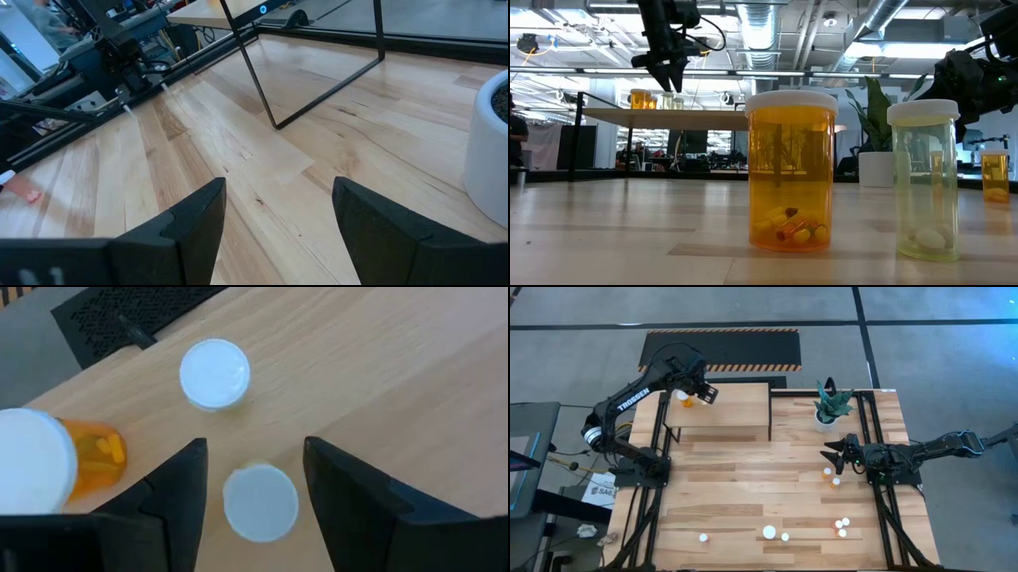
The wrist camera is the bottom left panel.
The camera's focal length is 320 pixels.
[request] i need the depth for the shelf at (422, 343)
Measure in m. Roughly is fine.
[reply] Seen from the camera, the shelf at (422, 343) lies at a depth of 0.18 metres.
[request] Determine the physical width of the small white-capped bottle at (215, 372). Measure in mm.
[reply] The breadth of the small white-capped bottle at (215, 372) is about 26 millimetres.
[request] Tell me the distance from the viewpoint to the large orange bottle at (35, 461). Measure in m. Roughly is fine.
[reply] Looking through the camera, the large orange bottle at (35, 461) is about 0.12 metres away.
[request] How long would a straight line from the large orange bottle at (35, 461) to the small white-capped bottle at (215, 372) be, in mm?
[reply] The 3D distance between the large orange bottle at (35, 461) and the small white-capped bottle at (215, 372) comes to 73 millimetres.
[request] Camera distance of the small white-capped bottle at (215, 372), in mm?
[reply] Looking through the camera, the small white-capped bottle at (215, 372) is about 119 millimetres away.
